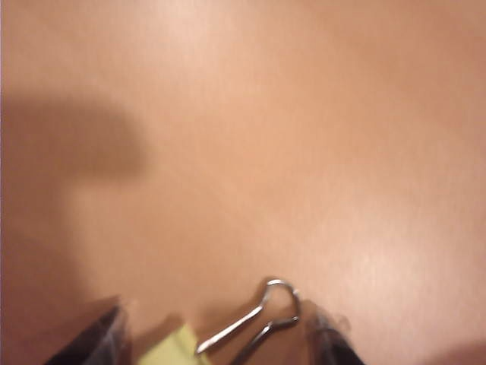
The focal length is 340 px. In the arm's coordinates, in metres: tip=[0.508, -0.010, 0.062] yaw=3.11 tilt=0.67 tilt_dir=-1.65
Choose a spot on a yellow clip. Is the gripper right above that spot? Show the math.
Yellow clip: at (175, 351)
Where the gripper would land: (217, 314)
Gap right in the image ≈ -0.011 m
Gap up in the image ≈ -0.009 m
Image right, in the arm's axes = (cos(yaw), sin(yaw)) = (cos(3.11), sin(3.11)) = (-1.000, 0.032)
Image up, in the arm's axes = (-sin(yaw), cos(yaw)) = (-0.032, -1.000)
Move = gap right × image right + gap up × image up = -0.011 × (-1.000, 0.032) + (-0.009) × (-0.032, -1.000) = (0.011, 0.009) m
Goal = tip + move = (0.508, -0.010) + (0.011, 0.009) = (0.519, -0.001) m
Length of the move = √(0.011² + 0.009²) = 0.014 m
Lined up (within 0.02 m)? 0.014 < 0.02, so yes
